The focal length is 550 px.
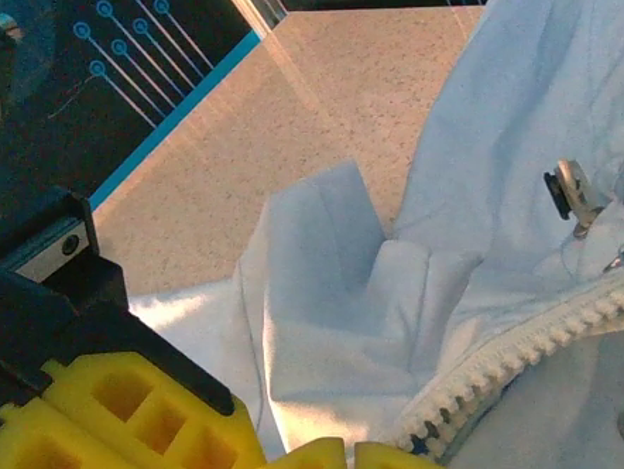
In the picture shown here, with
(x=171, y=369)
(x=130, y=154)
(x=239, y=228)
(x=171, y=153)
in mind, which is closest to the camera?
(x=171, y=369)

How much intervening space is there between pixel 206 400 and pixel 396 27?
46.1 centimetres

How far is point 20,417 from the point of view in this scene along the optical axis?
0.354 ft

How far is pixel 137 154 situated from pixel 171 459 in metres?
0.649

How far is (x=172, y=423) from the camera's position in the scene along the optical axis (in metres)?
0.121

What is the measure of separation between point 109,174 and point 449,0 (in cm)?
46.1

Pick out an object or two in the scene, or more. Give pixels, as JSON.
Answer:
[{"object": "cord toggle", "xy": [572, 192]}]

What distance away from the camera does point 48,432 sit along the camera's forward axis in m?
0.107

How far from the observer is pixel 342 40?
0.564 m

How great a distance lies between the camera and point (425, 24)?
1.591ft

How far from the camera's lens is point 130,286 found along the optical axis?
485mm

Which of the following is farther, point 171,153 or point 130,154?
point 130,154

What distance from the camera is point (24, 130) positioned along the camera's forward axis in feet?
2.159

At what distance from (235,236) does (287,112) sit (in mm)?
151

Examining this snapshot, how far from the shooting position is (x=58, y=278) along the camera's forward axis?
0.158m

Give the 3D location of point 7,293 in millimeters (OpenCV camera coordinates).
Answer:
(-66, 13, 124)

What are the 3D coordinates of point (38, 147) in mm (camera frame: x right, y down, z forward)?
(-320, -101, 673)

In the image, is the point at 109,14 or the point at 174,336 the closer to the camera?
the point at 174,336
